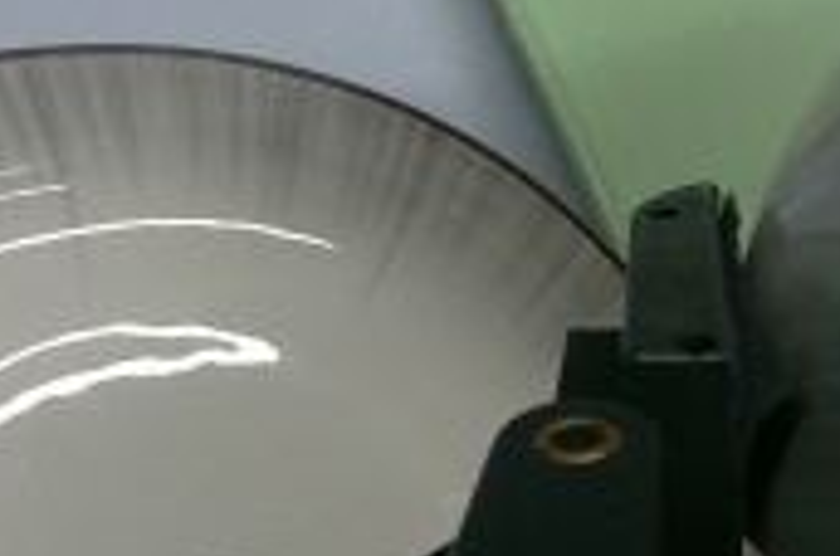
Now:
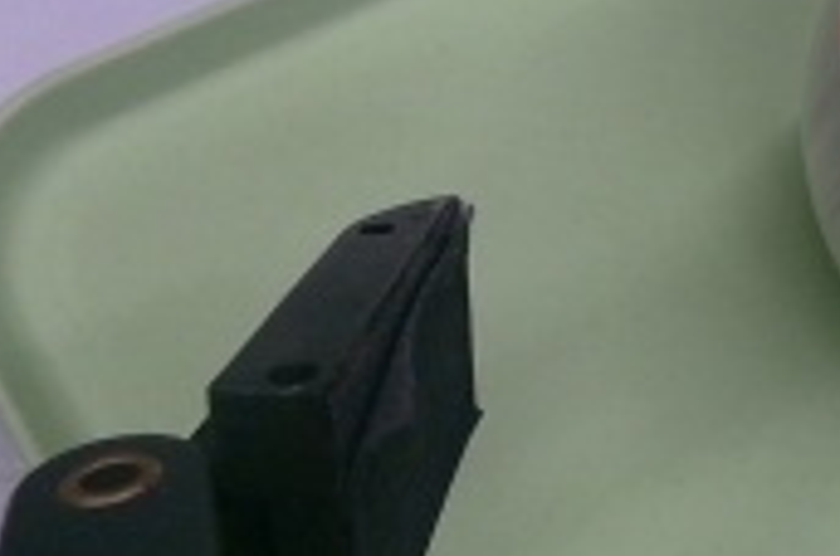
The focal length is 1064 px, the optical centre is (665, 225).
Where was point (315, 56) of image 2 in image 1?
out of view
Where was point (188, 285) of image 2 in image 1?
out of view
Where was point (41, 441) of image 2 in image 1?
[516, 27]
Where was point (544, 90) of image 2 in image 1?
out of view
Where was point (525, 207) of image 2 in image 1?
out of view
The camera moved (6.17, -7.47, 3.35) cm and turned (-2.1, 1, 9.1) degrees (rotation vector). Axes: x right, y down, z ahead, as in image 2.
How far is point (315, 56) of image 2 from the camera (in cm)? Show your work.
Match in image 1: out of view, so can't triangulate
Depth by eye: about 20.9 cm
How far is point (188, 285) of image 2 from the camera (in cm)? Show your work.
Match in image 1: out of view, so can't triangulate
Depth by eye: about 18.8 cm
